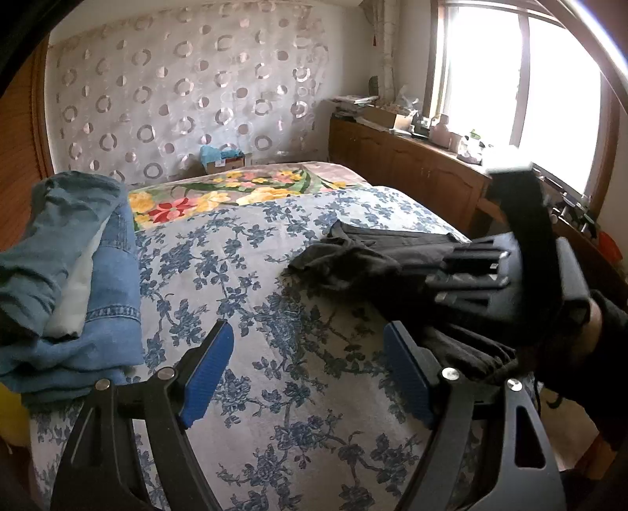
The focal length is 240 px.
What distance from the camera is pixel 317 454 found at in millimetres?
130

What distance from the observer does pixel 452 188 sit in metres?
1.141

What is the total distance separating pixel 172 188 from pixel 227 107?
951 millimetres

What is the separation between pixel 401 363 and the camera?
0.291 ft

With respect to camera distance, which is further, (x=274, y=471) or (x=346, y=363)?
(x=346, y=363)

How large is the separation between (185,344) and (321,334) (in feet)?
0.401

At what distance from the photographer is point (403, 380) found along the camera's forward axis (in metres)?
0.085

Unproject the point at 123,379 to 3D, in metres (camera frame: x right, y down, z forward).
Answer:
(-0.149, 0.091, 0.138)

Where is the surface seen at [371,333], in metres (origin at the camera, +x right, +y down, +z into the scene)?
(0.058, 0.061, 0.212)

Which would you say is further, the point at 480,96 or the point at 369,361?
the point at 480,96

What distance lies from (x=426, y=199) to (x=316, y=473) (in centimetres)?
151.8

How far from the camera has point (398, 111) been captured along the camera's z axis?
1436mm

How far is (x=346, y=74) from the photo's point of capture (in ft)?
5.338

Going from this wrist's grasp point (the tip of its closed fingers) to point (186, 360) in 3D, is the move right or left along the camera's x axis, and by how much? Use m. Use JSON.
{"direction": "left", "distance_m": 0.046}

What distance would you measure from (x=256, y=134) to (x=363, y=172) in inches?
35.10

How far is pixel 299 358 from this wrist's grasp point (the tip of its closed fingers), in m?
0.072

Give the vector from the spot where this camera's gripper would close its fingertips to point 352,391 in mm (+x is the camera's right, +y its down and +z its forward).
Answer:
(35, 62, 39)

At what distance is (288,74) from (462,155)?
139.6 cm

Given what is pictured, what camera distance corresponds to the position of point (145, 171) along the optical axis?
1445 millimetres

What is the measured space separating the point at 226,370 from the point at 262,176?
113.4cm

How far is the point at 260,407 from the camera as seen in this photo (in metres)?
0.154

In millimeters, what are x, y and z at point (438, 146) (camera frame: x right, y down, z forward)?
(857, -794, 1295)

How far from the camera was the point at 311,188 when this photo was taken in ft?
3.573

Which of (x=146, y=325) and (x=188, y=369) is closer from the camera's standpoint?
(x=188, y=369)

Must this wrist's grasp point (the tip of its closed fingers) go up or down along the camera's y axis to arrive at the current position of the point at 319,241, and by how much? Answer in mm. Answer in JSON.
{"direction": "up", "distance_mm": 67}

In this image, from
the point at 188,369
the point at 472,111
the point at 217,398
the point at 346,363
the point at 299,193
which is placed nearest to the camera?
the point at 188,369

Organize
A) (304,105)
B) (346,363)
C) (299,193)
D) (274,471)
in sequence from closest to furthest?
(274,471), (346,363), (299,193), (304,105)
